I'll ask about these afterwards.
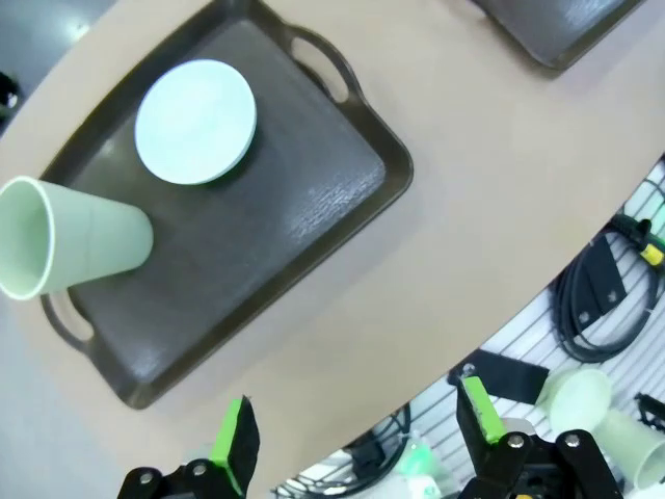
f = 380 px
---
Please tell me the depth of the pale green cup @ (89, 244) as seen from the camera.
The estimated depth of the pale green cup @ (89, 244) from the camera is 24 centimeters.
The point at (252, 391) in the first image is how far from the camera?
The camera sees the point at (252, 391) in the first image at a depth of 37 centimeters.
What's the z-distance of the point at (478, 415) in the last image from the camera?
The camera sees the point at (478, 415) in the last image at a depth of 11 centimeters.
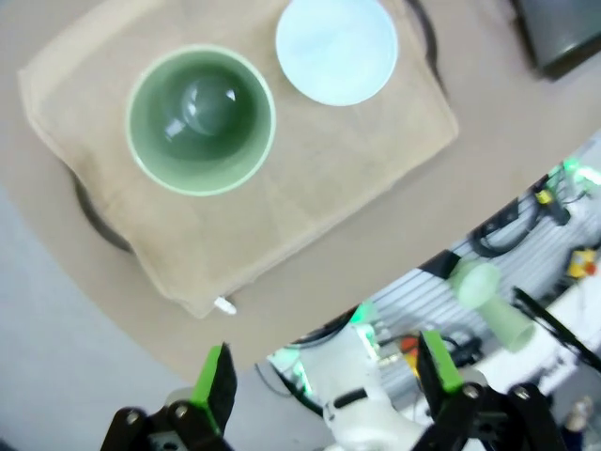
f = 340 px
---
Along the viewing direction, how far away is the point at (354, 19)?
In camera coordinates, the point at (354, 19) has a depth of 27 centimeters.
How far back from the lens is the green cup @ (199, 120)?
From the look of it, the green cup @ (199, 120) is 32 centimeters from the camera.
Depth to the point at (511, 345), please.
In this image, the depth of the point at (511, 345) is roughly 65 centimeters.
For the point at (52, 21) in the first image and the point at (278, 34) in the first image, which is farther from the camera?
Depth comparison of the point at (52, 21) in the first image and the point at (278, 34) in the first image: the farther is the point at (52, 21) in the first image.
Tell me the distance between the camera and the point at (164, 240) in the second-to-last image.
The camera sees the point at (164, 240) in the second-to-last image at a depth of 36 centimeters.
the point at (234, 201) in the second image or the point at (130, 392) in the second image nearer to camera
For the point at (234, 201) in the second image versus the point at (130, 392) in the second image, closer to the camera is the point at (234, 201) in the second image.
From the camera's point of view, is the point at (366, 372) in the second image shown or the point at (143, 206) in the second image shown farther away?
Depth comparison of the point at (143, 206) in the second image shown and the point at (366, 372) in the second image shown: the farther is the point at (366, 372) in the second image shown.
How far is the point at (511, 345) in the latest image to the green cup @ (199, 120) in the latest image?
The Euclidean distance from the point at (511, 345) in the latest image to the green cup @ (199, 120) in the latest image measures 77 centimeters.
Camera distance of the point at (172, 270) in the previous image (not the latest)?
The camera is separated from the point at (172, 270) in the previous image (not the latest) by 37 centimeters.
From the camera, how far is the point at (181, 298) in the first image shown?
The point at (181, 298) in the first image shown has a depth from the camera of 37 centimeters.
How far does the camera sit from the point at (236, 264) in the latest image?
Measured from the camera, the point at (236, 264) in the latest image is 40 centimeters away.
